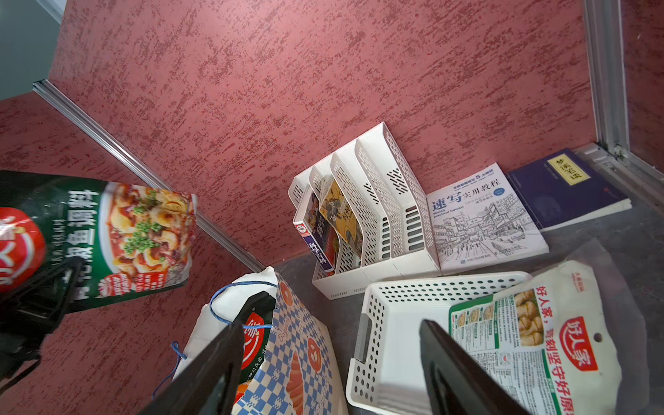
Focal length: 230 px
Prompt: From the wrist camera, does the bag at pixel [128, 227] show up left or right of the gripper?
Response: left

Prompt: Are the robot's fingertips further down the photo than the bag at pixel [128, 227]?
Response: yes

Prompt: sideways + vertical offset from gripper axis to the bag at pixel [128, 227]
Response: 11.7 in to the left; 3.8 in down

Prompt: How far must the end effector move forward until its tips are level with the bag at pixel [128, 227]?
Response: 9.0 in

